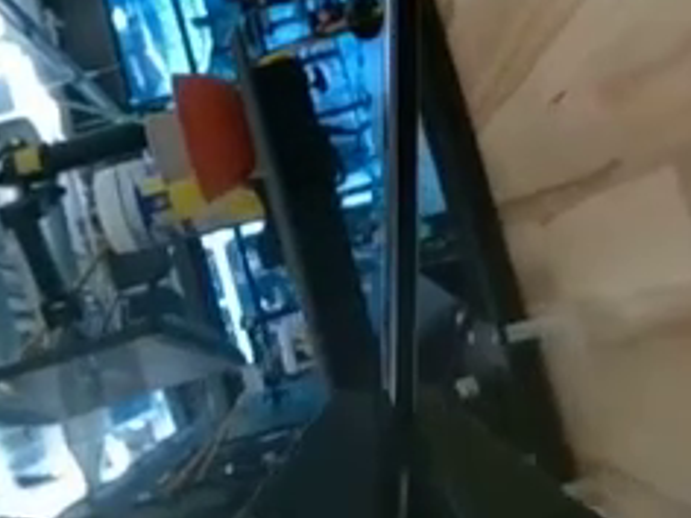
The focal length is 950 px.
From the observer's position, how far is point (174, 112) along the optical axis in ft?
3.354

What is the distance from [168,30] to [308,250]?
13.907 ft

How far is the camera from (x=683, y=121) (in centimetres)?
31.2

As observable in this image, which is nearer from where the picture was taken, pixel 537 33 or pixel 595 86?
pixel 595 86

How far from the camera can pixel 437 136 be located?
671 millimetres

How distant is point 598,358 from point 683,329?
12.7cm

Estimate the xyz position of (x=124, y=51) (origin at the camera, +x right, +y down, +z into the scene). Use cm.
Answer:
(-115.6, -108.4, 491.4)

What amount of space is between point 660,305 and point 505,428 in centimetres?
28.6

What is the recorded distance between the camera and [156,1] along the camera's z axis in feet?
16.088

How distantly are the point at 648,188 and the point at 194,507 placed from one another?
1.264 ft

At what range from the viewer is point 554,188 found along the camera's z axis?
0.482m

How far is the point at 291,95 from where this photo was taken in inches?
37.65

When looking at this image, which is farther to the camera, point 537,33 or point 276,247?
point 276,247

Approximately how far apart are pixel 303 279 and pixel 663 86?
0.657m

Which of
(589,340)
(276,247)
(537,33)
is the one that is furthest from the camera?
(276,247)

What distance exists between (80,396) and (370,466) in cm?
118.1

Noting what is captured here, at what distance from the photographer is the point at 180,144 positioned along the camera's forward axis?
102.6cm

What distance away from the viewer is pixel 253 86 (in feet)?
3.103

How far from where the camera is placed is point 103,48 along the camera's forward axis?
16.085 ft

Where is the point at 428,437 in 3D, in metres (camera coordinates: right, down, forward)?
(0.008, 0.017, 0.090)

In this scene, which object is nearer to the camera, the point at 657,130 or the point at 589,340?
the point at 657,130

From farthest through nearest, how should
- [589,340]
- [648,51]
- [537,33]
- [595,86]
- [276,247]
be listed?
[276,247]
[589,340]
[537,33]
[595,86]
[648,51]

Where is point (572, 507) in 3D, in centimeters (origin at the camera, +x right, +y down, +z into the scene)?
(1.8, 2.0, 7.5)
